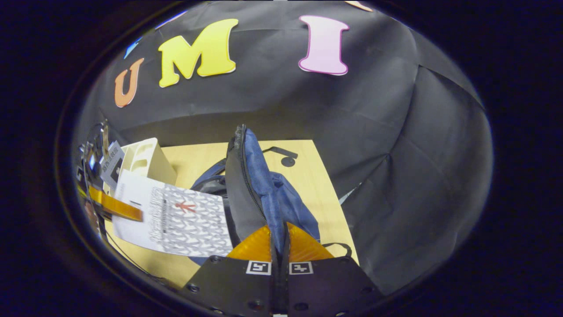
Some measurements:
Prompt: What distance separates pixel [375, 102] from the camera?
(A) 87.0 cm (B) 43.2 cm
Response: (B) 43.2 cm

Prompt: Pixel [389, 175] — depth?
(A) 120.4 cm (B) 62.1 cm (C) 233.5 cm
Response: (B) 62.1 cm

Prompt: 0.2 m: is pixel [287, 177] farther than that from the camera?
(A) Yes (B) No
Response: (A) Yes

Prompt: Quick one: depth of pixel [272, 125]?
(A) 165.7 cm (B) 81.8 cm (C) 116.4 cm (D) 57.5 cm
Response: (D) 57.5 cm

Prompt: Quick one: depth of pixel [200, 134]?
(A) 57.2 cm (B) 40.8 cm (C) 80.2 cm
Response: (A) 57.2 cm

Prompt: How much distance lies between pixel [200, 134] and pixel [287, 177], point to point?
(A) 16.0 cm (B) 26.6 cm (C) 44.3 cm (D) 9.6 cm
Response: (C) 44.3 cm

